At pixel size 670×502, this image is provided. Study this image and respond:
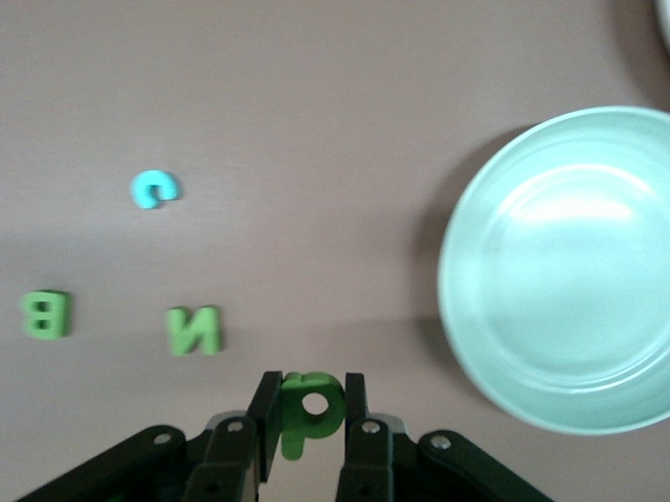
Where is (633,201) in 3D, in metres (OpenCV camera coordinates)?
(0.191, -0.035, 0.259)

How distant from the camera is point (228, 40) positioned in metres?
0.252

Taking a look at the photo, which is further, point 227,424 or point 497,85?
point 497,85

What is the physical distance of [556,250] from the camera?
10.34 inches

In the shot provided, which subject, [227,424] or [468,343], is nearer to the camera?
[227,424]

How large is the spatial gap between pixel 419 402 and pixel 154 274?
197 millimetres

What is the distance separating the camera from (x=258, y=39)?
9.93 inches

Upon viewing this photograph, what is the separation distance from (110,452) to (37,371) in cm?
21.9

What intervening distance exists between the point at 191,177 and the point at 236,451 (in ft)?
0.642

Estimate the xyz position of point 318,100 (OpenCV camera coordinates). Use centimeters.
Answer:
(-1.2, -9.8, 25.6)

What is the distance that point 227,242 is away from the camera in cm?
26.4

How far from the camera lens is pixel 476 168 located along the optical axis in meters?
0.262

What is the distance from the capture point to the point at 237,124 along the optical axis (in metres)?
0.257

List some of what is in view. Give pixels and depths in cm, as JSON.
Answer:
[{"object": "green plate", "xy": [560, 267], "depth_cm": 26.4}]

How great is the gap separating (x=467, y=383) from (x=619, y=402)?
3.75 inches

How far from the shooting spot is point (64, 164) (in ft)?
0.844

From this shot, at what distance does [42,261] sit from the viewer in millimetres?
263
